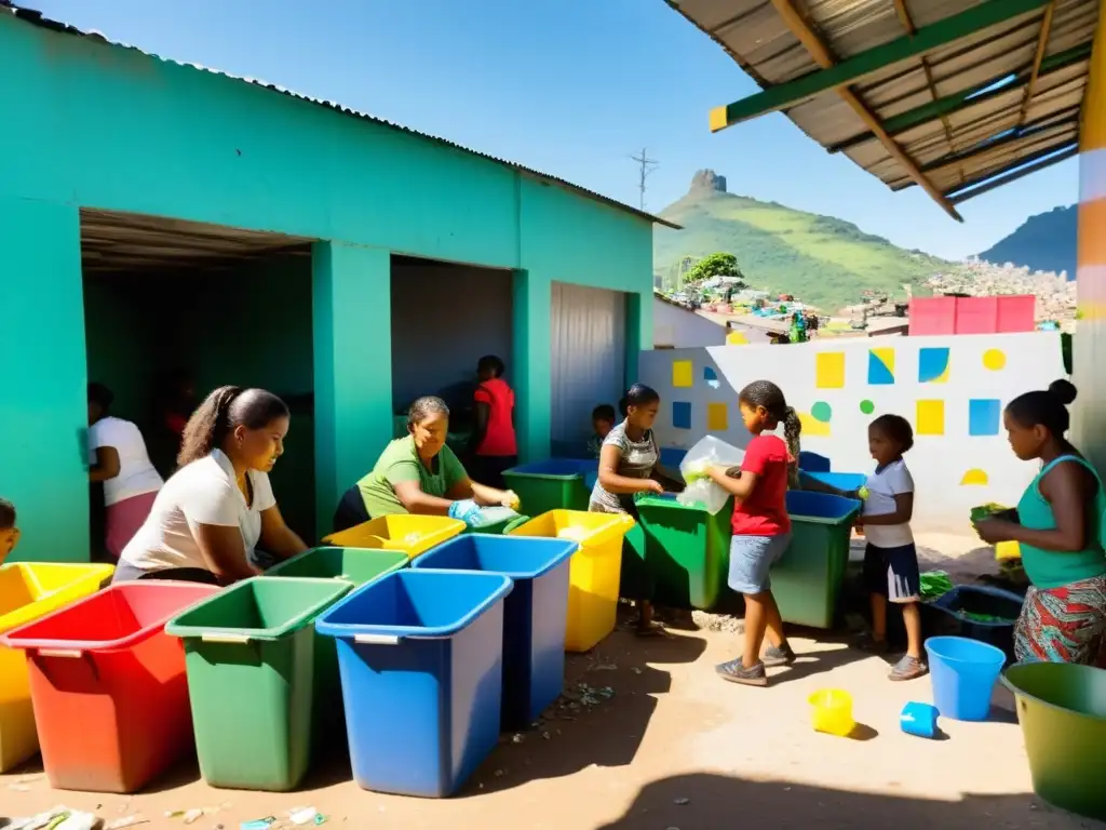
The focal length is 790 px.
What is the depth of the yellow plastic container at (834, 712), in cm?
385.4
